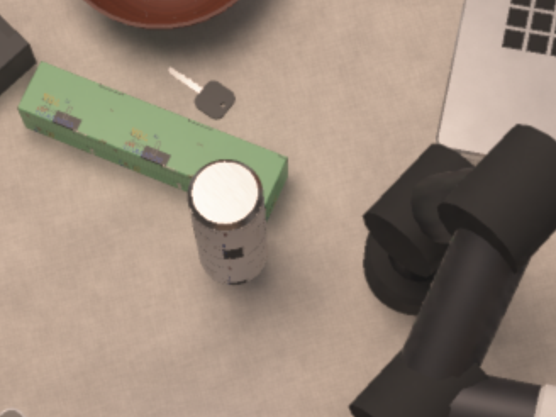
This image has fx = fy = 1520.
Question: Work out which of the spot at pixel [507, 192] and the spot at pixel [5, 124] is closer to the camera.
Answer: spot at pixel [507, 192]

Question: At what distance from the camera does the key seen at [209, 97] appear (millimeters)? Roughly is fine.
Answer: 1223

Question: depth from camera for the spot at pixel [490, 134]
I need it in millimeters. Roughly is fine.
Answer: 1198

